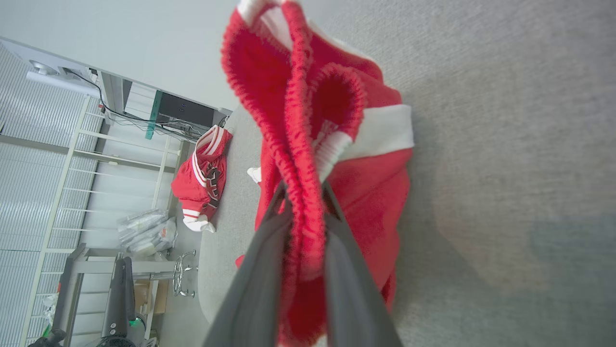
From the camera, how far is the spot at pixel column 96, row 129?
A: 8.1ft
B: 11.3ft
A
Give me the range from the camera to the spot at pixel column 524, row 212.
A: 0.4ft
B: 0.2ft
A
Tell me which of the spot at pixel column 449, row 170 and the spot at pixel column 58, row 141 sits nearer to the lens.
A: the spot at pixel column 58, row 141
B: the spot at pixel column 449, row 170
B
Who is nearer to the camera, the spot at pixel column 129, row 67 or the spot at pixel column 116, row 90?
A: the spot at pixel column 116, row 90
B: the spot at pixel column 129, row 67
B
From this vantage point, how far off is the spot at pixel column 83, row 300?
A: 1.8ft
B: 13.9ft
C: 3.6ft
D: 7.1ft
D
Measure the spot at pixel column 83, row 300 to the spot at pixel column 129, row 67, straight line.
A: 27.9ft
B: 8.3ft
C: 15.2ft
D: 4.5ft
B
